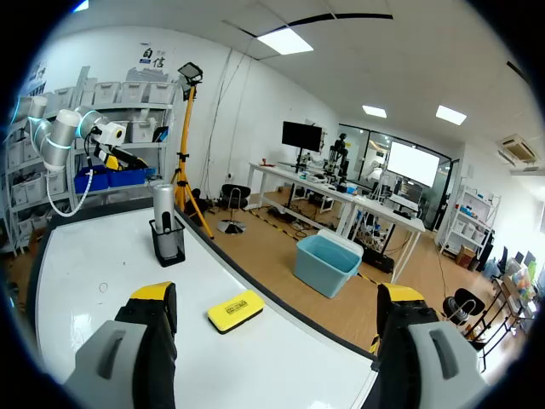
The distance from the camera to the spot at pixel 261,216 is 2.72 meters.
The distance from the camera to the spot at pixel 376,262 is 1.88 meters.
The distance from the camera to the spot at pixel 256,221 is 2.54 meters.
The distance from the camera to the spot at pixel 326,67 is 2.39 meters.
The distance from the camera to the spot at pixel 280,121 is 3.46 meters.
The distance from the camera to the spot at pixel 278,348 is 0.25 meters.
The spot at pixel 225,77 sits 2.20 meters from the camera.
